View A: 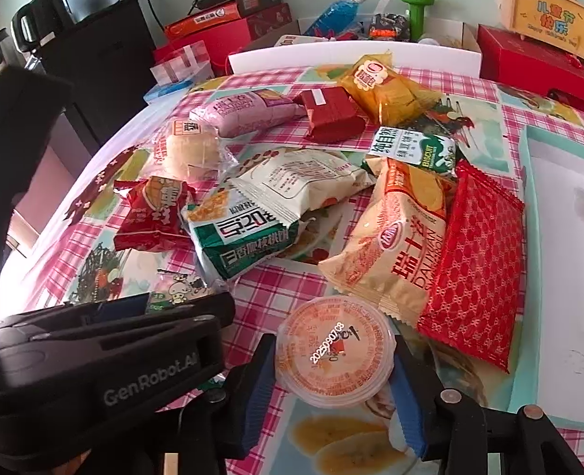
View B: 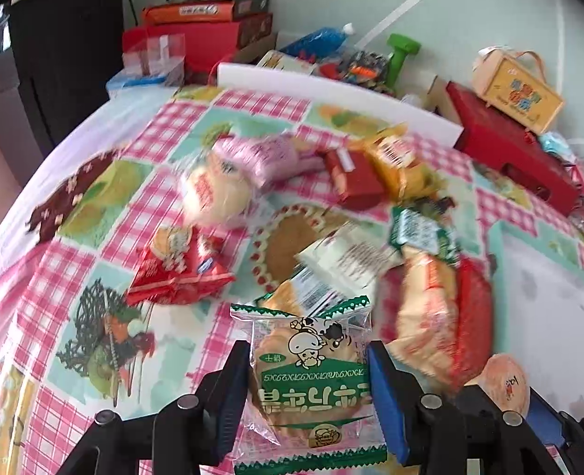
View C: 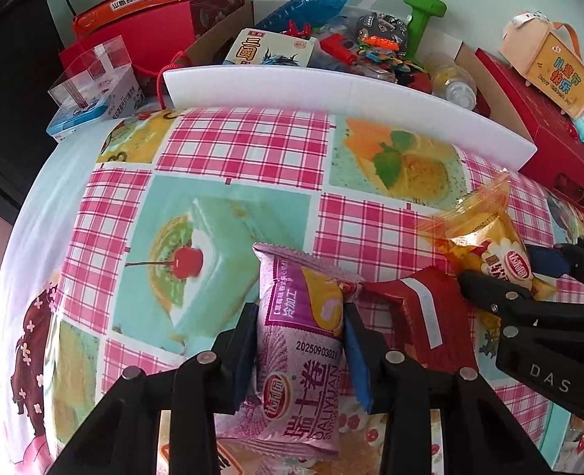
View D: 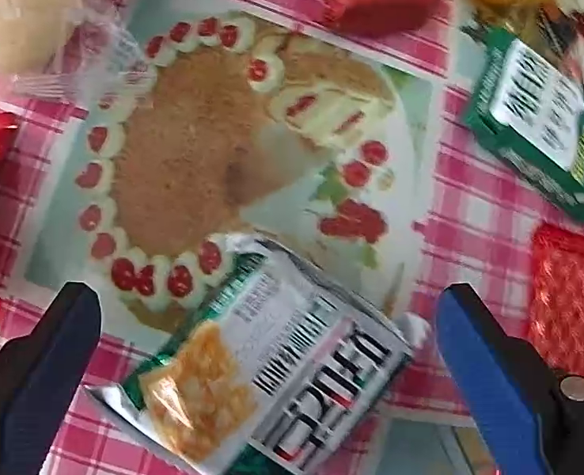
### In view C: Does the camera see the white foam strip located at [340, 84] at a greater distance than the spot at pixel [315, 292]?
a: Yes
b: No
a: Yes

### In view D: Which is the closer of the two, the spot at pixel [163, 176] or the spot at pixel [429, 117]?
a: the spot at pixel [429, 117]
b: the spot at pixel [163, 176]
b: the spot at pixel [163, 176]

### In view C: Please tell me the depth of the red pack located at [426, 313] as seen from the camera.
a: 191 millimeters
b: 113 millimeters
b: 113 millimeters

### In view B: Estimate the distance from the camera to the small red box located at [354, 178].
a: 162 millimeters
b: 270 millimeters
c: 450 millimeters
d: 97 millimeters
b: 270 millimeters

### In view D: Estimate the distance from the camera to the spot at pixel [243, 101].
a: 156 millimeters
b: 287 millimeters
a: 156 millimeters

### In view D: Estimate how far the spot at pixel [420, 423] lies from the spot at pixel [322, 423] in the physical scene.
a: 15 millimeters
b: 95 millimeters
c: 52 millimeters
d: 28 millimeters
c: 52 millimeters

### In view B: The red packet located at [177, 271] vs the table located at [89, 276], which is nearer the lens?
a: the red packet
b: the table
a: the red packet

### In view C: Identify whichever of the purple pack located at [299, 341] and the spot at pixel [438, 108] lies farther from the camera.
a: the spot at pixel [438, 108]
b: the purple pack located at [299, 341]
a: the spot at pixel [438, 108]

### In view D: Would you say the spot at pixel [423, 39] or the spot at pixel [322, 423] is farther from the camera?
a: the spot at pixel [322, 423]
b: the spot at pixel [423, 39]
b: the spot at pixel [423, 39]

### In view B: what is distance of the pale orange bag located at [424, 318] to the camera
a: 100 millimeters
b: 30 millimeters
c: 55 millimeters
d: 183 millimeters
d: 183 millimeters

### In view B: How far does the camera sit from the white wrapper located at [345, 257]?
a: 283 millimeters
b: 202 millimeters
b: 202 millimeters

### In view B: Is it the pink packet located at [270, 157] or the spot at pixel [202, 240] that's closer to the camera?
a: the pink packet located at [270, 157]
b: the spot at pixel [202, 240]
b: the spot at pixel [202, 240]

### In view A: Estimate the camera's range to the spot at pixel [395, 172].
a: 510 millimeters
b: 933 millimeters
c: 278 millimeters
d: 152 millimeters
d: 152 millimeters

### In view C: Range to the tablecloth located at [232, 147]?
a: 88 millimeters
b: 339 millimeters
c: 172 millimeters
c: 172 millimeters

